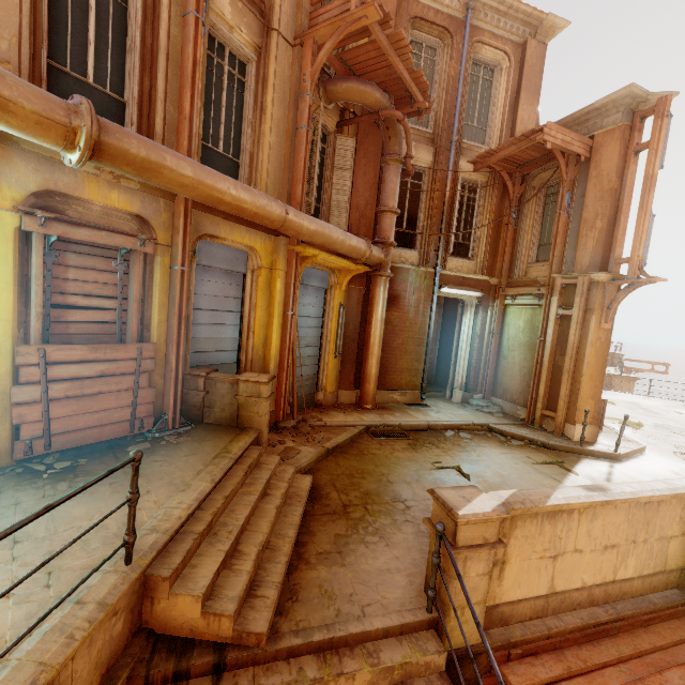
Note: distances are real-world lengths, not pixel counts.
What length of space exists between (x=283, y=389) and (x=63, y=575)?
525 centimetres

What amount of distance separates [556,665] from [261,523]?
11.8ft

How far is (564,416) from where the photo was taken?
951cm

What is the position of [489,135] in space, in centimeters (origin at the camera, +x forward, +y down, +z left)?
(1171, -708, -503)

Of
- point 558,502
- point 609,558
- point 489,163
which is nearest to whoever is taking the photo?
point 558,502

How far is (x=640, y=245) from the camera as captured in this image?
8.34 m

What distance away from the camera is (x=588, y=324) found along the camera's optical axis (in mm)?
9227

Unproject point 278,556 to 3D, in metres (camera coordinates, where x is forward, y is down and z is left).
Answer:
(3.98, 2.48, 0.74)

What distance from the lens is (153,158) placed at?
14.0 feet

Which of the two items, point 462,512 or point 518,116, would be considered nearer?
point 462,512

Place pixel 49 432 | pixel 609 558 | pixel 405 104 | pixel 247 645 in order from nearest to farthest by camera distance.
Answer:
pixel 247 645 → pixel 609 558 → pixel 49 432 → pixel 405 104

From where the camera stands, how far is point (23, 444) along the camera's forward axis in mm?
4402

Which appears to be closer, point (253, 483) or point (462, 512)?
point (462, 512)

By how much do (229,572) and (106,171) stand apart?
209 inches

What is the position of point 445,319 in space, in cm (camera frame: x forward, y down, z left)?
(1407, -95, -424)

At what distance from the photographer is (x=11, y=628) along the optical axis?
2322mm

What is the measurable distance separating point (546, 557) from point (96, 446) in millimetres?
6167

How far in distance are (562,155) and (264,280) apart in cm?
948

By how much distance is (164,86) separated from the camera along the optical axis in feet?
17.6

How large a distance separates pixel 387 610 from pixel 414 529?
1535mm

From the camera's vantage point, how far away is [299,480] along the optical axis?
578 centimetres

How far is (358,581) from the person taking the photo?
390cm
